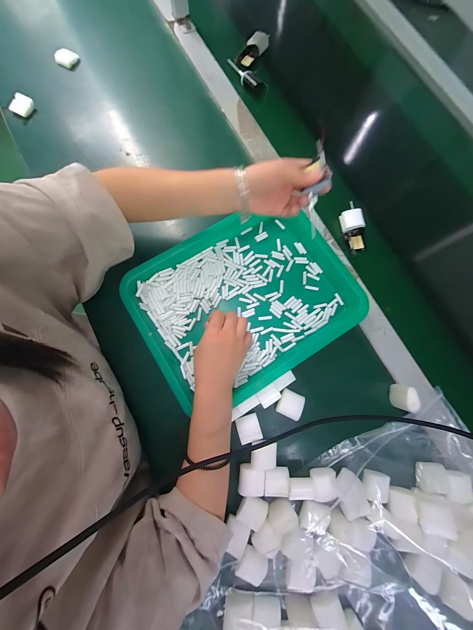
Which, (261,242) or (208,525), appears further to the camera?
(261,242)

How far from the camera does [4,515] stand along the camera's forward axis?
0.464 feet

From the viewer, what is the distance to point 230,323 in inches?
12.24

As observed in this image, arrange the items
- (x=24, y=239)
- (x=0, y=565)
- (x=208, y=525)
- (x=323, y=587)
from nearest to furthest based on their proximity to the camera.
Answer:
(x=0, y=565) < (x=24, y=239) < (x=208, y=525) < (x=323, y=587)

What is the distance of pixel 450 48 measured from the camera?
1.674 feet

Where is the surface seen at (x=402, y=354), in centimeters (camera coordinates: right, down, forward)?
(27.5, 6.5, 35.2)

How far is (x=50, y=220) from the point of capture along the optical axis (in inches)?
8.91

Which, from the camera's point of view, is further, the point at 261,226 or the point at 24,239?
the point at 261,226

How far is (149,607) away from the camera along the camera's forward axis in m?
0.18

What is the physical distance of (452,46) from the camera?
1.664ft

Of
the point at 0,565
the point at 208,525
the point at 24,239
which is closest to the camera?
the point at 0,565

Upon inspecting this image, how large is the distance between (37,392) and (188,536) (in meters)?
0.22

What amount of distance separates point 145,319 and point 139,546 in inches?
10.16

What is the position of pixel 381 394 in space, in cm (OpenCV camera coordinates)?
(23.0, 12.6, 33.8)

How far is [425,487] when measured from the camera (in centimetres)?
30.4

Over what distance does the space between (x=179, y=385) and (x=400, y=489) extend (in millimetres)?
353

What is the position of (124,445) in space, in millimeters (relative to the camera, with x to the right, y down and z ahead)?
(-130, 153, 249)

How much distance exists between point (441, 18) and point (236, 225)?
2.366 feet

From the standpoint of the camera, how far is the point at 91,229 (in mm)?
260

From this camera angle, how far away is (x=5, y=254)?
202 millimetres

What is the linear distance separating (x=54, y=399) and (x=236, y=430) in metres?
0.22

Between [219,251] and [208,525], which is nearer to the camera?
[208,525]

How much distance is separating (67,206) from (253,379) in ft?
1.04
